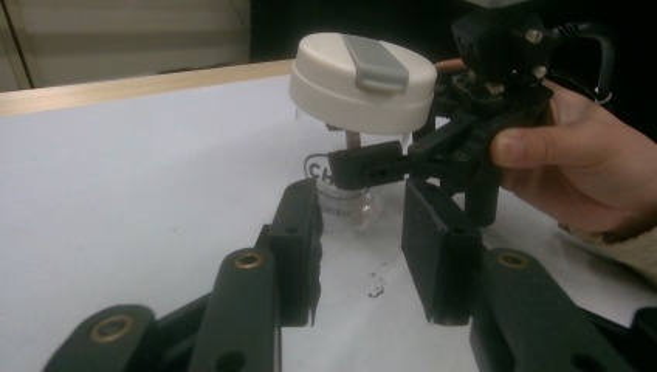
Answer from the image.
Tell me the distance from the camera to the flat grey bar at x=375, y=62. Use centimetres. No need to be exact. 16
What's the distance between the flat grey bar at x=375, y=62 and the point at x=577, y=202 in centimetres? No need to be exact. 15
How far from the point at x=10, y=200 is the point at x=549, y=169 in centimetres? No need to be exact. 33
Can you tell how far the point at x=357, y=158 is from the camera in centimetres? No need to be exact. 18
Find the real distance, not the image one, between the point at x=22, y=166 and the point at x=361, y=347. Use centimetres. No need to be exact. 26
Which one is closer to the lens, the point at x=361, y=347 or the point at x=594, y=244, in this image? point at x=361, y=347
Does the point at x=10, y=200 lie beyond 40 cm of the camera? no
